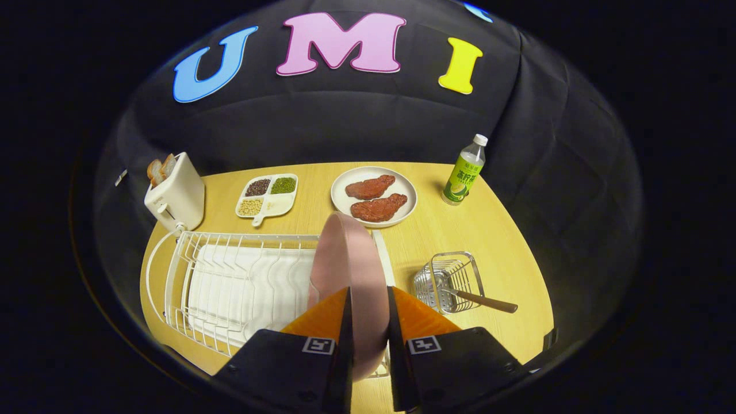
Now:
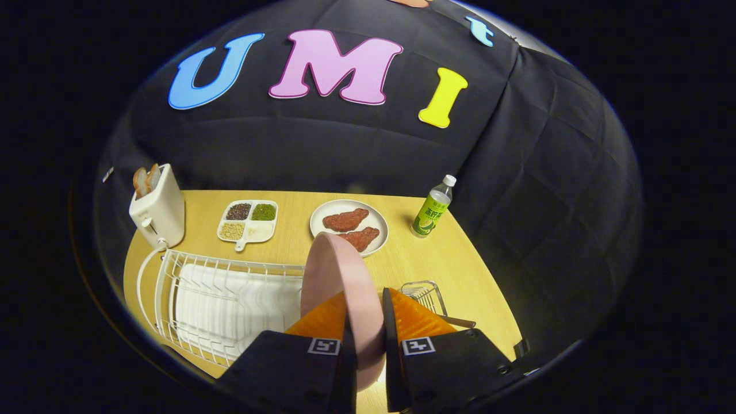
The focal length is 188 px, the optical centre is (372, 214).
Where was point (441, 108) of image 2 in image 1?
[461, 75]
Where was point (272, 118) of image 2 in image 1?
[284, 94]
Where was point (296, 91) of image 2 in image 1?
[305, 66]
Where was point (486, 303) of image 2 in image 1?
[524, 282]
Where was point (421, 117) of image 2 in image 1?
[441, 83]
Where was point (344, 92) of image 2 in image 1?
[354, 63]
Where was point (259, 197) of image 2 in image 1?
[279, 172]
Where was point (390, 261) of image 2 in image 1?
[419, 230]
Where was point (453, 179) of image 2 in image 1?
[484, 139]
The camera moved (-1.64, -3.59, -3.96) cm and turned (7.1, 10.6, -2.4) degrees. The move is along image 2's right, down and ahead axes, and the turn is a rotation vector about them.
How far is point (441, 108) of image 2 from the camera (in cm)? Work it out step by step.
Match in image 1: (461, 75)
Lens distortion: too large to triangulate
Depth ≈ 55.0 cm
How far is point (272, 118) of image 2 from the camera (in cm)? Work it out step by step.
Match in image 1: (284, 94)
Lens distortion: too large to triangulate
Depth ≈ 39.7 cm
